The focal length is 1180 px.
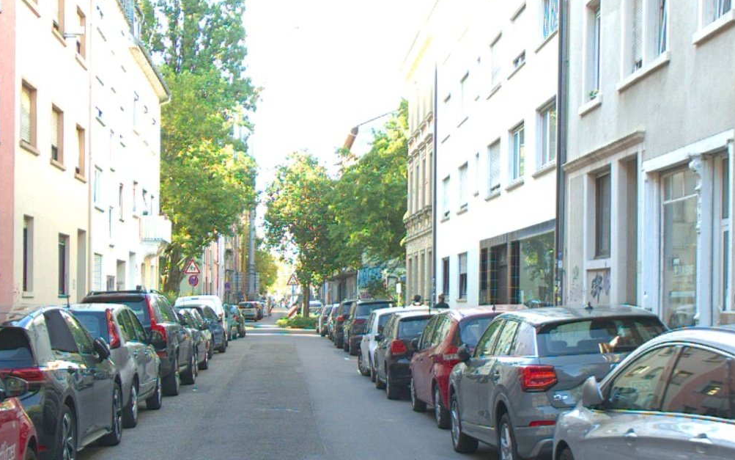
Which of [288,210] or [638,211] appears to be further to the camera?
[288,210]

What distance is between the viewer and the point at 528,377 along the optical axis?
1022 centimetres

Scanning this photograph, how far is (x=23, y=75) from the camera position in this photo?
27.8 m

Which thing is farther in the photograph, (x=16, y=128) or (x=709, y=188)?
(x=16, y=128)

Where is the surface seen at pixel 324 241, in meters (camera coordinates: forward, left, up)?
(73.74, 2.68, -0.67)

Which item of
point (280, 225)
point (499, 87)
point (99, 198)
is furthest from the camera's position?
point (280, 225)

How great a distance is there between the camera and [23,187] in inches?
1093

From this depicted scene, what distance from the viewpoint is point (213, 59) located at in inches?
3153

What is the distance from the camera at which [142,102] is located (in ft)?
166

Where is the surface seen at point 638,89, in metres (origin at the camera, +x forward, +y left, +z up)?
(19.76, -4.42, 2.17)

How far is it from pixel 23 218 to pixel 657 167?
50.7 ft

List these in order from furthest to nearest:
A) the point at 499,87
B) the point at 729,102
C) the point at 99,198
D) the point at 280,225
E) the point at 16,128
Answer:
the point at 280,225
the point at 99,198
the point at 499,87
the point at 16,128
the point at 729,102

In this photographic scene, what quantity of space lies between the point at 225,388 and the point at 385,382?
330 cm

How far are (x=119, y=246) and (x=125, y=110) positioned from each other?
538 centimetres

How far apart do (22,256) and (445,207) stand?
19.2 m

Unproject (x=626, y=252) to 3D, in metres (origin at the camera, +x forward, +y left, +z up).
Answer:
(20.57, -4.44, -0.38)

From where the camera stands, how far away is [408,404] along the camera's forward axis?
18642 millimetres

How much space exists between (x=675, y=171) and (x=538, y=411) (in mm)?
9315

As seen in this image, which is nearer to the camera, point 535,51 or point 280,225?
point 535,51

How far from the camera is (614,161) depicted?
20970mm

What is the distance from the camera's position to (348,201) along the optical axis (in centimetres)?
6241

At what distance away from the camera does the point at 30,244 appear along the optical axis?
29.0m

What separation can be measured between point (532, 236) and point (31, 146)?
12068 millimetres
